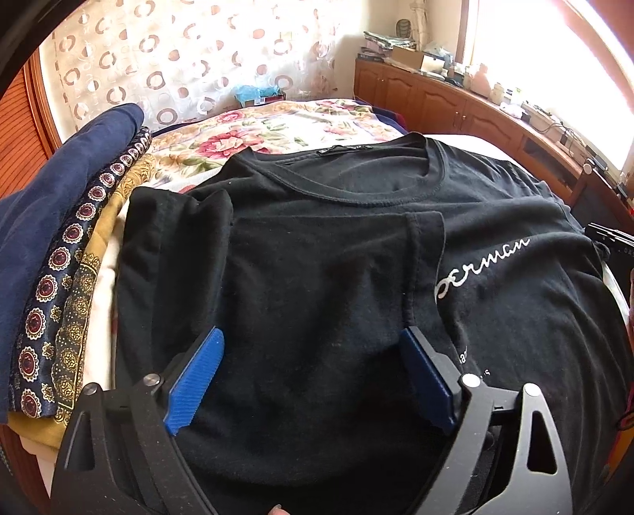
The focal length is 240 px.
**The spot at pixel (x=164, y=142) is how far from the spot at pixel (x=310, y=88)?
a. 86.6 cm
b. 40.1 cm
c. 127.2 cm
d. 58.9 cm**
c

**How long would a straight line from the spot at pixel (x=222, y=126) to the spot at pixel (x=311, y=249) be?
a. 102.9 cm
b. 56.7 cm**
a

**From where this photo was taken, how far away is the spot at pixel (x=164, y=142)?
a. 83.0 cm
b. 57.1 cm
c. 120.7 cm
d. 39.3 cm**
a

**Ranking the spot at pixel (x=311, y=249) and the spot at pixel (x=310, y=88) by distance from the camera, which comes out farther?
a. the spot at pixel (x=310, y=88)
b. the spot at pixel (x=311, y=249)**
a

